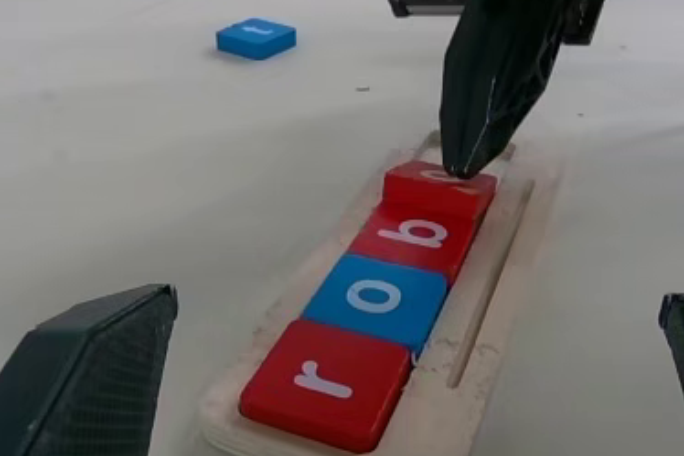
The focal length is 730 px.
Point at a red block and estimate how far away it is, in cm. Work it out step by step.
Position in the image: (326, 385)
Endpoints: (264, 363), (393, 404)
Span in the image = sqrt((393 - 264)^2 + (404 - 363)^2) = 135 px
Actual span: about 3.4 cm
Depth = focal length * actual span / span in the image = 730 * 3.4 / 135 = 18.4 cm
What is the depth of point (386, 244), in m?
0.228
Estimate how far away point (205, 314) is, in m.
0.222
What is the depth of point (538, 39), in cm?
23.1
